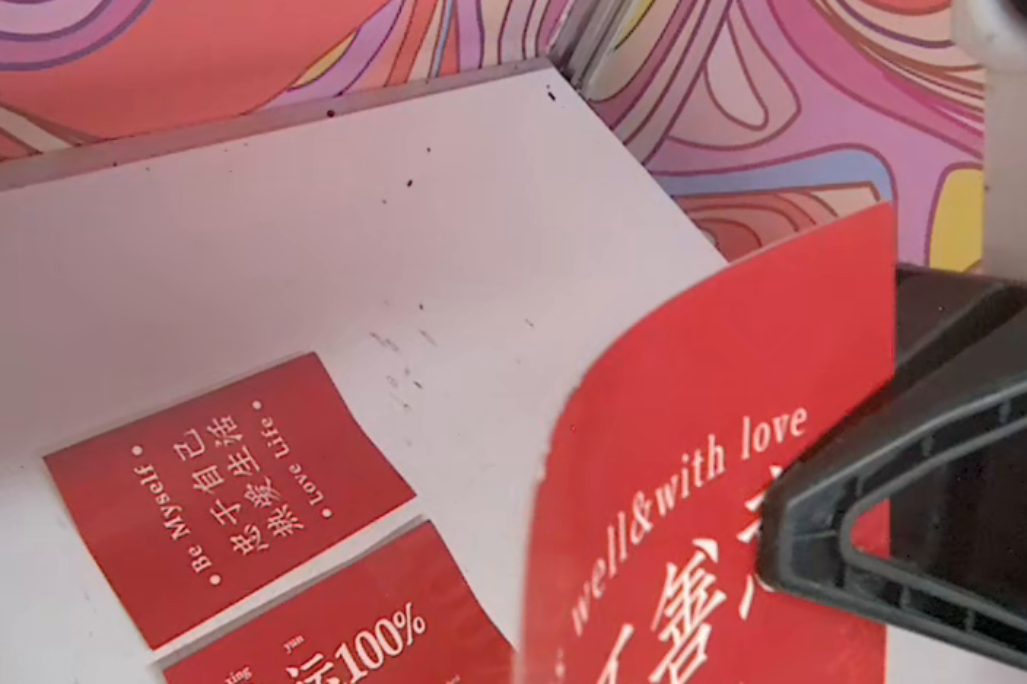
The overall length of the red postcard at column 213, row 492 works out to 5.5 inches.
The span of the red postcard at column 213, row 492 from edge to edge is 3.6 inches.
